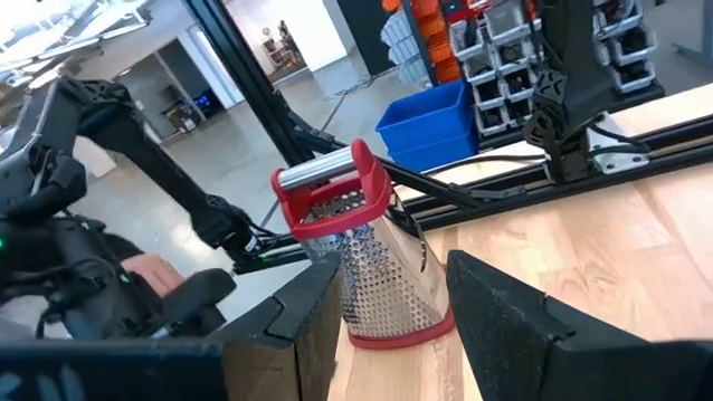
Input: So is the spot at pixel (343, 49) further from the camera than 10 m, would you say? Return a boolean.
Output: false
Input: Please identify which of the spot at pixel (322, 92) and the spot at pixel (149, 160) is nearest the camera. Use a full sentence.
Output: Weighing the spot at pixel (322, 92) against the spot at pixel (149, 160) for camera distance, the nearer is the spot at pixel (149, 160).
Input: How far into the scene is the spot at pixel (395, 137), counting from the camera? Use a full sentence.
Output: Measured from the camera, the spot at pixel (395, 137) is 2.24 m away.
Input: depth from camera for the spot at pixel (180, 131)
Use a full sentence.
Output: The spot at pixel (180, 131) lies at roughly 5.24 m from the camera.
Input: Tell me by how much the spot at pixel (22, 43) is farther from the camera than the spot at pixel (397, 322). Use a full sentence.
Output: Taking the spot at pixel (397, 322) as the reference, the spot at pixel (22, 43) is farther away by 3.88 m.
